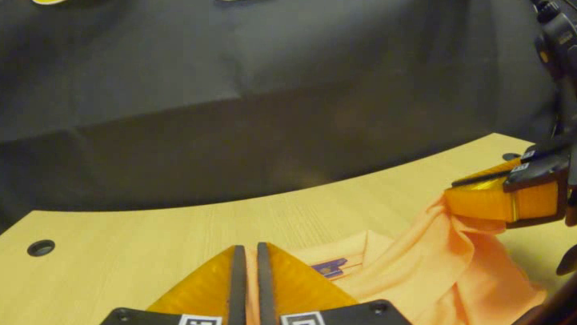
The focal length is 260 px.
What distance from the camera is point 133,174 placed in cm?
38.6

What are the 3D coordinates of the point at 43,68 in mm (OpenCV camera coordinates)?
(-450, -181, 278)

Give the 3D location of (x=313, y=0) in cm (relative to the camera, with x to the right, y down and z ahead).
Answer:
(5.5, -30.2, 34.8)

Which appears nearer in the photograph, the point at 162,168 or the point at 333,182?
the point at 162,168

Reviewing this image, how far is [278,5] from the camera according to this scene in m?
0.340

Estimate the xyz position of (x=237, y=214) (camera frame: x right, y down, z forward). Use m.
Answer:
(-0.077, 0.094, 0.387)

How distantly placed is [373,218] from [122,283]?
34.0 centimetres

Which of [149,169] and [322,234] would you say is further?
[149,169]

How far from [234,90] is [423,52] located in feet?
1.297

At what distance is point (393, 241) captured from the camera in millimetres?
279

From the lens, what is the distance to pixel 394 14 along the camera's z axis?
0.387 metres

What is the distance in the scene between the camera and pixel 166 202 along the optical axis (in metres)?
0.420

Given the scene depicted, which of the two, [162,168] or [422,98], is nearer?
[162,168]

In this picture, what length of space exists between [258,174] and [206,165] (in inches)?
3.54

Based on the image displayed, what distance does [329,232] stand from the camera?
33.0cm

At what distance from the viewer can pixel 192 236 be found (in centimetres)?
33.6

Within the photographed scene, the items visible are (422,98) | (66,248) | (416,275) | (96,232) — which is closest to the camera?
(416,275)

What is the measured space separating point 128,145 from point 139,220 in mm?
148

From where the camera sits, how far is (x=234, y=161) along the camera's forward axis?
1.363 ft

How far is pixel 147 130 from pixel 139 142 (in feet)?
0.094

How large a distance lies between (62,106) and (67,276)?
1.093 feet

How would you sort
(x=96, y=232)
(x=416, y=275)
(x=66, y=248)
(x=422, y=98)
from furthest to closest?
(x=422, y=98)
(x=96, y=232)
(x=66, y=248)
(x=416, y=275)

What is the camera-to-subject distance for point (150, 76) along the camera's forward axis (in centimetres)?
33.6
